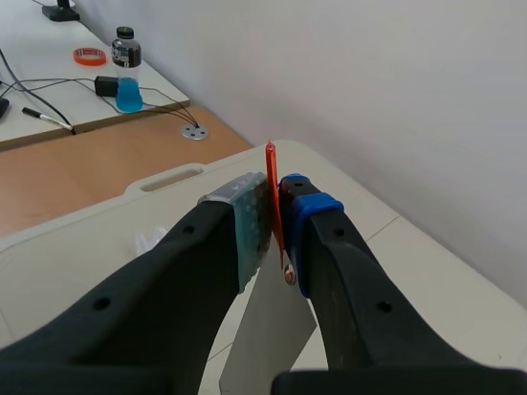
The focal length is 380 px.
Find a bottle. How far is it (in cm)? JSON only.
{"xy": [126, 48], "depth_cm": 92.9}
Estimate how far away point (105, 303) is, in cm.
6.6
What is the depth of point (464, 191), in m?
0.703
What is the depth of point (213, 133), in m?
1.073
